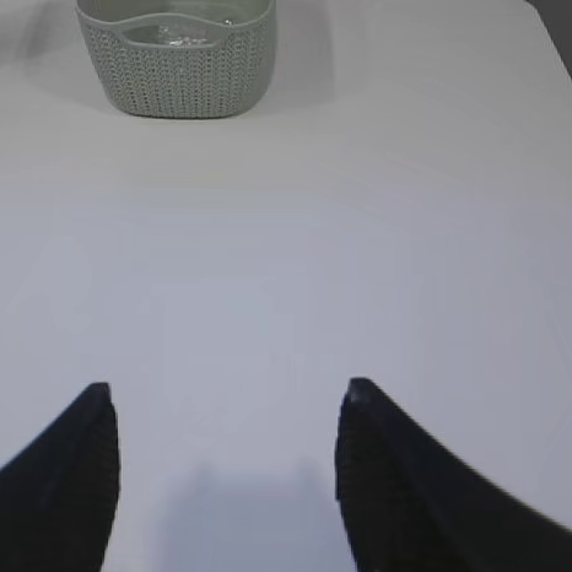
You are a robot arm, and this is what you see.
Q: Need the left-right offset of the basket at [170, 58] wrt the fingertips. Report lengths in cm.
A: From here, 3.4 cm left.
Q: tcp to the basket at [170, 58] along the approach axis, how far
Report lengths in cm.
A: 37.8 cm from the fingertips.
